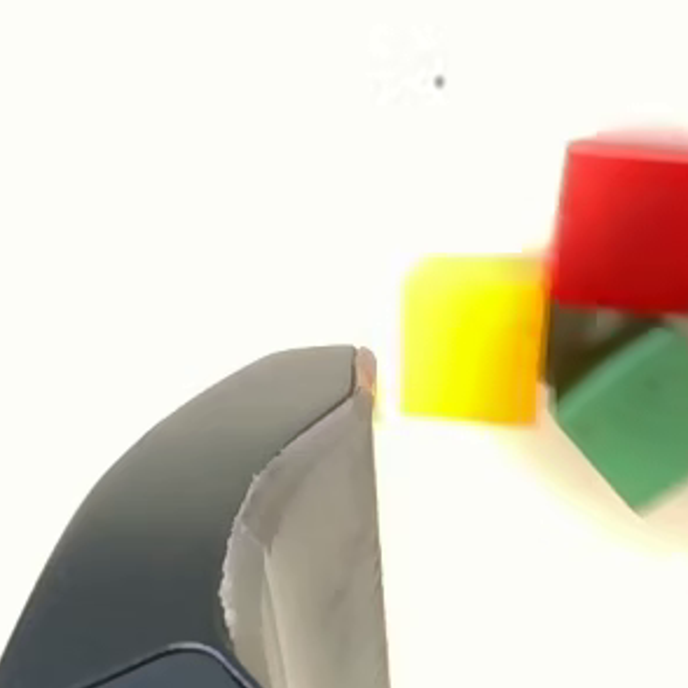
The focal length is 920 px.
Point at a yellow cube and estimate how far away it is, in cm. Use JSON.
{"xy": [469, 340], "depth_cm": 25.5}
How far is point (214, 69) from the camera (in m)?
0.278
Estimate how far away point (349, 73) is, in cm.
27.1
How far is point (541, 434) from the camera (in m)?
0.303
